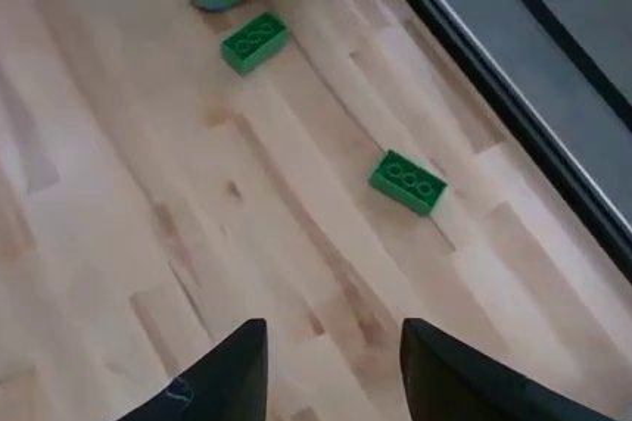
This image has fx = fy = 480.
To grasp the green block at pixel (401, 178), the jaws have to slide right.
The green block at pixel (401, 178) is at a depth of 436 millimeters.
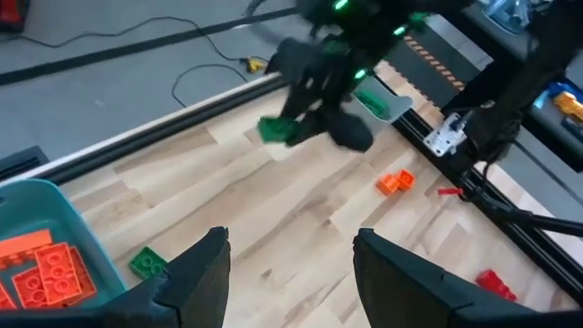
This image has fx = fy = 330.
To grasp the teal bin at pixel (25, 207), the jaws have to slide left.
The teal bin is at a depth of 392 millimeters.
